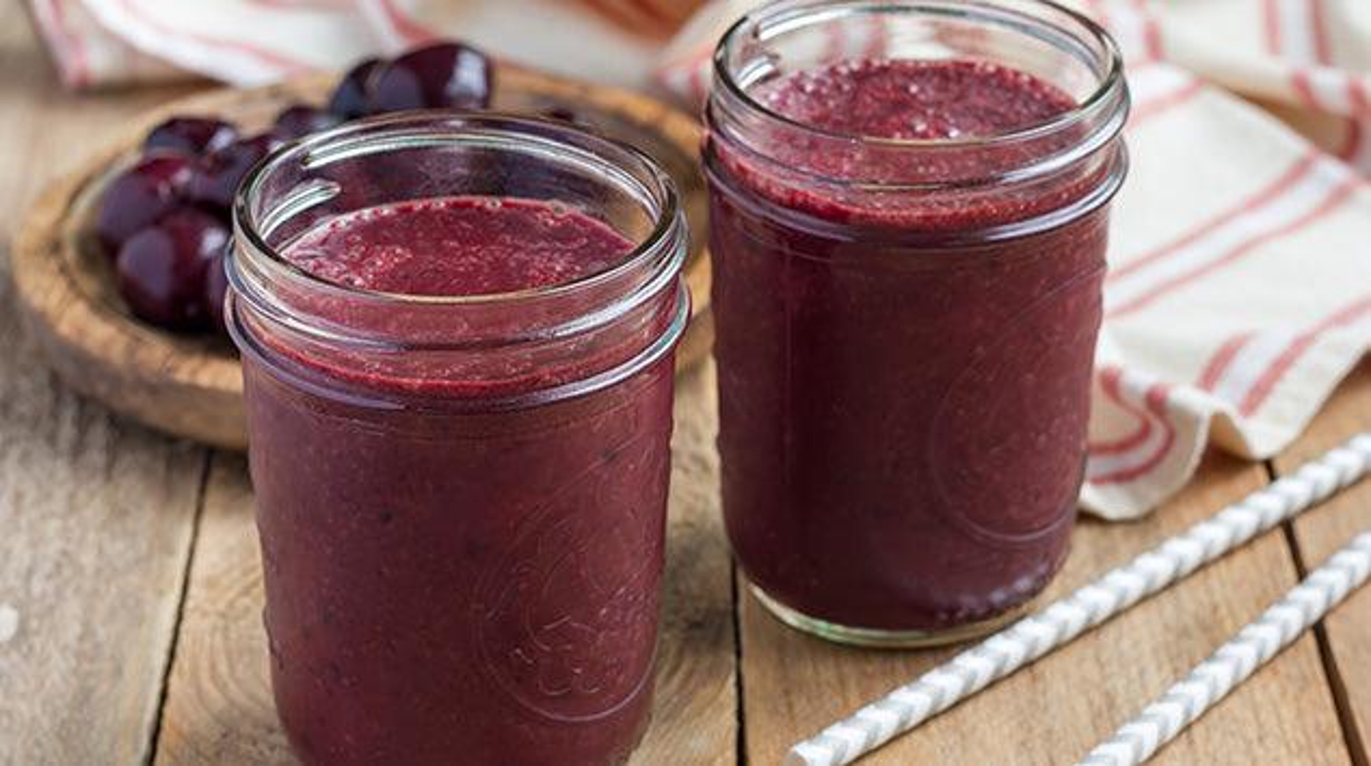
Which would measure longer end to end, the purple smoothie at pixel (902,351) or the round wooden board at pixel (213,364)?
The round wooden board
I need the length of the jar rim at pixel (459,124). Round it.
7 cm
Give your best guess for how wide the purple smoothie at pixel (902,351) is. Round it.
6 cm
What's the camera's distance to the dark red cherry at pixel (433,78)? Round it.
72 cm
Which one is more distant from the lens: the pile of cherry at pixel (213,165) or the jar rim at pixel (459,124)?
The pile of cherry
